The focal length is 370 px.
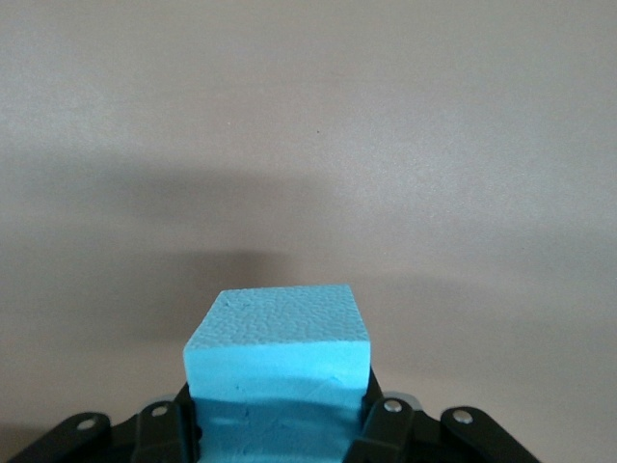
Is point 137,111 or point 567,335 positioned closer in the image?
point 137,111

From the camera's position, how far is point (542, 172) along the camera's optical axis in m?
0.258

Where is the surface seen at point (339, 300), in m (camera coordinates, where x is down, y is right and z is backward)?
(0.027, 0.011, -0.147)

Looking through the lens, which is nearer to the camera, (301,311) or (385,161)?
(301,311)

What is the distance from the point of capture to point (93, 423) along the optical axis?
10.4 cm

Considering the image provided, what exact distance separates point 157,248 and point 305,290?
0.145 m

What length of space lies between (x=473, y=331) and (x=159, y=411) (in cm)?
23.2

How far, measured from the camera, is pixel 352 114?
0.823 ft

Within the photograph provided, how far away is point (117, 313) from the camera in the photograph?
0.264 meters

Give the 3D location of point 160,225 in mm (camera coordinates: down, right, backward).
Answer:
(-5, -104, -258)

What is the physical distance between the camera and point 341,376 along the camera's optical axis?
0.115 m

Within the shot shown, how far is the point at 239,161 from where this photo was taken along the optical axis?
0.254m

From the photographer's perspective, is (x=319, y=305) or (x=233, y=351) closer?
(x=233, y=351)

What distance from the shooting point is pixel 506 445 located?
0.094 m

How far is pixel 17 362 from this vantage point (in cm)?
26.8

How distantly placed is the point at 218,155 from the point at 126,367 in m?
0.167

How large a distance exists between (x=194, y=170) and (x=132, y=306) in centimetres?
10.7
